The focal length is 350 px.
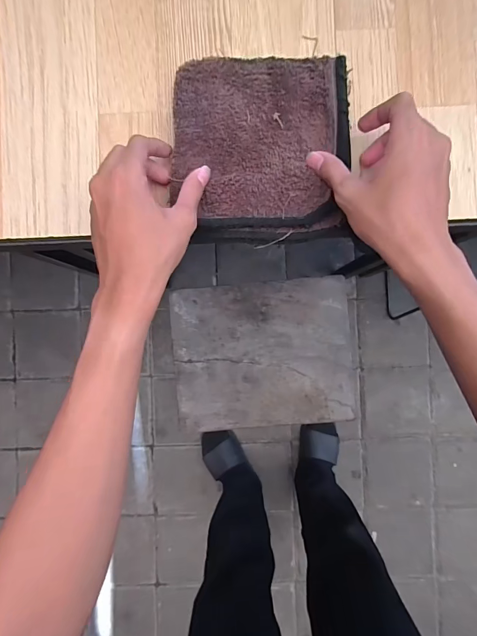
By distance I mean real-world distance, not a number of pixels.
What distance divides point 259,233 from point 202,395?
350mm

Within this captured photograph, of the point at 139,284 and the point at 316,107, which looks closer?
the point at 139,284

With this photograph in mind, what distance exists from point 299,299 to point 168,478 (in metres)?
0.829

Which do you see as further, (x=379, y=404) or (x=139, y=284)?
(x=379, y=404)

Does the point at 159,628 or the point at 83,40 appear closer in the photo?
the point at 83,40

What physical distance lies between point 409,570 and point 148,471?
863 mm

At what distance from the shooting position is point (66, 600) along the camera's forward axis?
0.213 metres

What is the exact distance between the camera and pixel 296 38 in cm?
33.2

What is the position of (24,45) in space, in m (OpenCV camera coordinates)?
(-0.203, -0.258, 0.336)

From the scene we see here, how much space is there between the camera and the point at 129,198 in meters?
0.255

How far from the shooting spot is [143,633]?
1115 millimetres

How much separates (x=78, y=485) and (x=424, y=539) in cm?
125.3

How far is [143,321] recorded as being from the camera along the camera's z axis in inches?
10.08

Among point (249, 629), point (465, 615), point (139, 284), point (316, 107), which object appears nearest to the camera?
point (139, 284)

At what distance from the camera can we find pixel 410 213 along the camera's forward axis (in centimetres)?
24.6

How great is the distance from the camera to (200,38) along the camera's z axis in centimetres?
33.3

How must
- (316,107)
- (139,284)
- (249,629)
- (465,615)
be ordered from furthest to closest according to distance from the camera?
(465,615) > (249,629) > (316,107) > (139,284)

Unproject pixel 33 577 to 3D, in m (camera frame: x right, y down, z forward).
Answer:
(-0.121, 0.152, 0.208)

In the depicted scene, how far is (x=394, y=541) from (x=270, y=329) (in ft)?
3.042

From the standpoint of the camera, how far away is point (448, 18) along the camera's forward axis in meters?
0.330

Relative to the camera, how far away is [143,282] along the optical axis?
255 millimetres

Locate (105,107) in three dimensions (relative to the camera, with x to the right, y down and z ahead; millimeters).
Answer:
(-125, -198, 334)

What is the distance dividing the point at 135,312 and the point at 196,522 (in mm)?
1097
